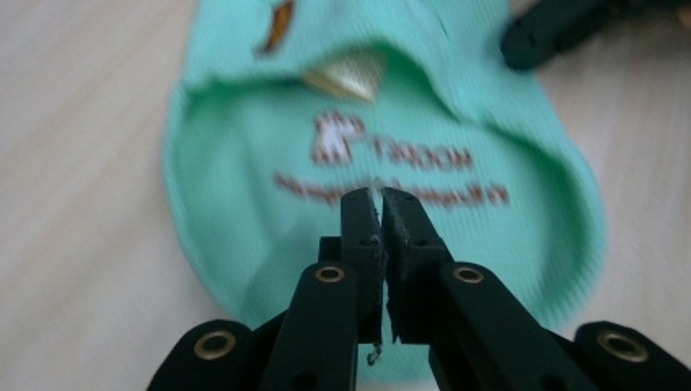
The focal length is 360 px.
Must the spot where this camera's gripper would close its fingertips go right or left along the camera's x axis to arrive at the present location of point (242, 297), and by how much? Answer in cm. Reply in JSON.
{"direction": "left", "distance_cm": 4.5}

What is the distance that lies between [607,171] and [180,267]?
0.179 m

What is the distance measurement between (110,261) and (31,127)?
0.221 ft

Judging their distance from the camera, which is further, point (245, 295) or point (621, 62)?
point (621, 62)

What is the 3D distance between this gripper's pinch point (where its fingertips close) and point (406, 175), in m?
0.039

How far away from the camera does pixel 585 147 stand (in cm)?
15.7

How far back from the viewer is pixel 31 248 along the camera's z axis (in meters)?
0.125

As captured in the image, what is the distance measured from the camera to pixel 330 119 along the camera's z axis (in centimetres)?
15.1

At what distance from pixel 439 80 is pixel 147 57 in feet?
0.423

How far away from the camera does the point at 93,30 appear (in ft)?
0.522

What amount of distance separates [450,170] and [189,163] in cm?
10.6

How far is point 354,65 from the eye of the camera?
0.150 m

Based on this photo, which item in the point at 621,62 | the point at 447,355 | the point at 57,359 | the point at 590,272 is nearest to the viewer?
the point at 447,355

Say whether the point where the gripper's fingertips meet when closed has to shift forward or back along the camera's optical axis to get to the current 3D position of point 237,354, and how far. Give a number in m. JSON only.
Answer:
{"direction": "back", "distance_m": 0.061}

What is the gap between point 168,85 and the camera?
15.2 cm

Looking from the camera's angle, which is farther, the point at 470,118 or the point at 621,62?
the point at 621,62

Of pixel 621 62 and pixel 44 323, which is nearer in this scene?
pixel 44 323

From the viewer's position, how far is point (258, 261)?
129 mm

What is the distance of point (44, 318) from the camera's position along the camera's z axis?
0.387 feet

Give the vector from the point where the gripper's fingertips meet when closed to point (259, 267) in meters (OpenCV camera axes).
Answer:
(-0.041, 0.019, 0.015)

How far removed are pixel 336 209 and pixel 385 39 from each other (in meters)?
0.071

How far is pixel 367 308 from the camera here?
0.243 ft

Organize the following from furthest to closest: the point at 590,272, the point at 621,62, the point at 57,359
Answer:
the point at 621,62 → the point at 590,272 → the point at 57,359

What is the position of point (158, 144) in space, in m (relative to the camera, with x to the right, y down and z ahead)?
(-0.075, -0.021, 0.142)

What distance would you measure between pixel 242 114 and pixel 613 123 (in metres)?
0.168

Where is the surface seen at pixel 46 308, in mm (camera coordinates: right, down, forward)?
(-101, 38, 119)

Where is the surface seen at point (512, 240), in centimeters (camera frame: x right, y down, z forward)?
(6.6, 1.8, 14.0)
